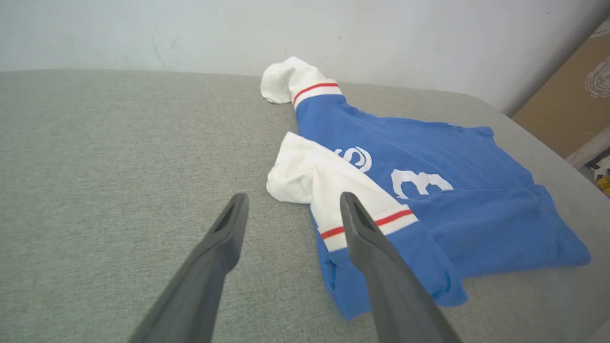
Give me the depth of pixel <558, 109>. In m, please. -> About 0.816 m
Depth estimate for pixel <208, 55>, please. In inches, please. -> About 20.0 in
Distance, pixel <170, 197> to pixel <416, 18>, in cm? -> About 67.0 cm
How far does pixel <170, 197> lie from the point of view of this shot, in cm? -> About 19.7 cm
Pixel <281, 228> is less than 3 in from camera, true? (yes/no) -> No
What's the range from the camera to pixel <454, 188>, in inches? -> About 10.9 in
